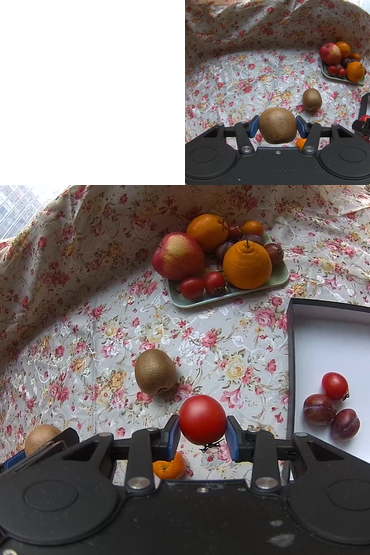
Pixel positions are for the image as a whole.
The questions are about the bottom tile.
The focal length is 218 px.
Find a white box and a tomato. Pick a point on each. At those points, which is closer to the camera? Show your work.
White box: pixel (344, 340), depth ≈ 24.9 cm
Tomato: pixel (202, 420), depth ≈ 11.9 cm
Depths: 11.9 < 24.9
Closer to the camera: tomato
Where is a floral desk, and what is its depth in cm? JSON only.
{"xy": [82, 340], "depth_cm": 33.1}
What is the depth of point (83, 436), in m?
0.28
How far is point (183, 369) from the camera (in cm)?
28.2
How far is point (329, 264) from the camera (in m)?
0.27
